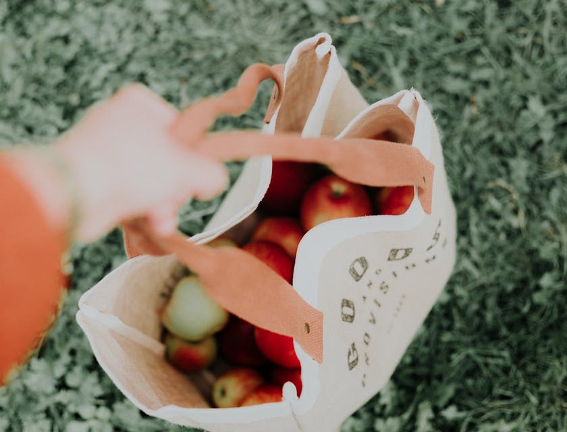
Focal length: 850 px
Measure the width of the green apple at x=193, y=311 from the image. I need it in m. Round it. Close to 0.06 meters.
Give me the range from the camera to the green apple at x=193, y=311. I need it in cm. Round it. That's 90 centimeters.
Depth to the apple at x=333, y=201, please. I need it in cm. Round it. 91 centimeters.
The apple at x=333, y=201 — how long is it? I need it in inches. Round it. Roughly 3 inches at its longest.
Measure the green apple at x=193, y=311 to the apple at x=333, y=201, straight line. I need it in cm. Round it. About 19 centimeters, straight-line.
